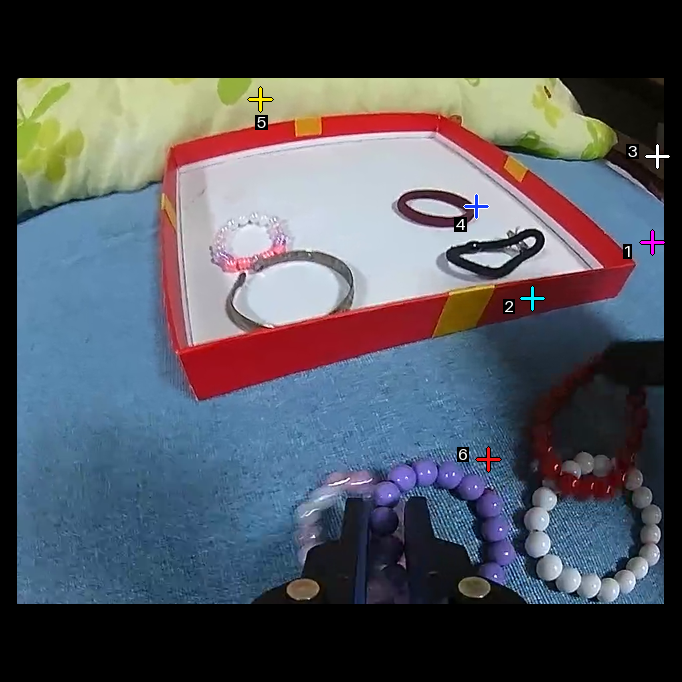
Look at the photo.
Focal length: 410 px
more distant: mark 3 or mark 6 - Mark 3
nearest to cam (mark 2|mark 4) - Mark 2
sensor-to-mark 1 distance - 31.7 centimeters
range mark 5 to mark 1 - 40.1 centimeters
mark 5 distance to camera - 33.1 centimeters
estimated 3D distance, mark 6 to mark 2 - 9.5 centimeters
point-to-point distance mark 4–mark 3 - 68.6 centimeters
